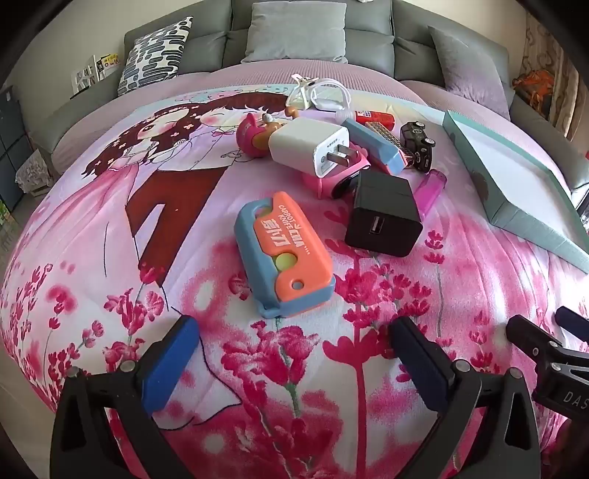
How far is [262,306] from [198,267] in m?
0.049

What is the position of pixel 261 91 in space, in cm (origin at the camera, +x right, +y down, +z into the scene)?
(-5.6, -28.2, 31.7)

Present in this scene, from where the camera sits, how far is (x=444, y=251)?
0.426 feet

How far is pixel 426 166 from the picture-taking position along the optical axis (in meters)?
0.180

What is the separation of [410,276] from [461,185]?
150mm

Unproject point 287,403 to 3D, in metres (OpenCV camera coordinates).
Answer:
(-0.002, 0.064, 0.081)

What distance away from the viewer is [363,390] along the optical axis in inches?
3.30

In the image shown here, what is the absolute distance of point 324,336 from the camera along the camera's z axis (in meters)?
0.101

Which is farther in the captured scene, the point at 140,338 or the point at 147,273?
the point at 147,273

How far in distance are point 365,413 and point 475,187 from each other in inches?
9.52

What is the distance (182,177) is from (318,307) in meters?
0.160

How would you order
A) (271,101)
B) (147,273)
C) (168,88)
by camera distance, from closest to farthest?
(147,273)
(271,101)
(168,88)

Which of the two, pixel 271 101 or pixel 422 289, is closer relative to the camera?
pixel 422 289

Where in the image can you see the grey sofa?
(370, 46)

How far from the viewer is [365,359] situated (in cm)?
9.3

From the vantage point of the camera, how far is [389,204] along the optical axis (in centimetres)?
11.9

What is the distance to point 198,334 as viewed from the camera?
99mm

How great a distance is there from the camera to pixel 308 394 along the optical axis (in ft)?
0.276
